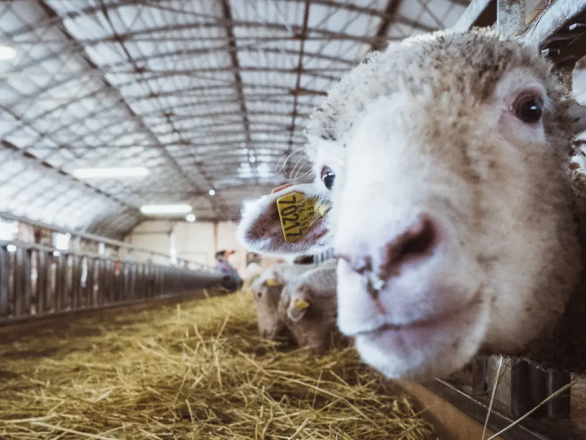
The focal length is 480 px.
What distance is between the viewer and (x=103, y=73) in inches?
439

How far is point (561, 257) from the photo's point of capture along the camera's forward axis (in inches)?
37.8

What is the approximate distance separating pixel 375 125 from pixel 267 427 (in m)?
1.30

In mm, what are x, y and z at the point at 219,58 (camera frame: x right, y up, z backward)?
(-1864, 4082, -12019)

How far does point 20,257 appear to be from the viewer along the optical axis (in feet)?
17.5

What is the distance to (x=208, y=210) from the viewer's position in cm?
2743

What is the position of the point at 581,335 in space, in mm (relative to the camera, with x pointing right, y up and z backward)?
(656, -263, -1114)

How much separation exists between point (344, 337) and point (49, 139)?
14.0 metres

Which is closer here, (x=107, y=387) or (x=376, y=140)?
(x=376, y=140)

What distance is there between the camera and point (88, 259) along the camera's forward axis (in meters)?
7.36

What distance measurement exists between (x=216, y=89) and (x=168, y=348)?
11425 millimetres

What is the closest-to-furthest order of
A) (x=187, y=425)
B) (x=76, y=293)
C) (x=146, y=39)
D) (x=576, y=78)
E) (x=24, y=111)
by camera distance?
(x=187, y=425)
(x=76, y=293)
(x=576, y=78)
(x=146, y=39)
(x=24, y=111)

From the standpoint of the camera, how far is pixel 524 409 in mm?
1382

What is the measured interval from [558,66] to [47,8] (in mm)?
10365

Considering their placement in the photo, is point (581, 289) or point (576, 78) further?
point (576, 78)

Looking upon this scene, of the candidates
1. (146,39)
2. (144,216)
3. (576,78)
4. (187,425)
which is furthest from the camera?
(144,216)

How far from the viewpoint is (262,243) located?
5.02ft

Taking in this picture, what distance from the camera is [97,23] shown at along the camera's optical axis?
965cm

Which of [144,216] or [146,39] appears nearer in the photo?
[146,39]

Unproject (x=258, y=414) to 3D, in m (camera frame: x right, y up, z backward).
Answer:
(-0.14, -0.80, -1.96)

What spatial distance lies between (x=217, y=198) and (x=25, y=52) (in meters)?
16.9

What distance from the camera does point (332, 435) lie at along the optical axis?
1.66m

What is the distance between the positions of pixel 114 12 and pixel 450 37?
10008 mm
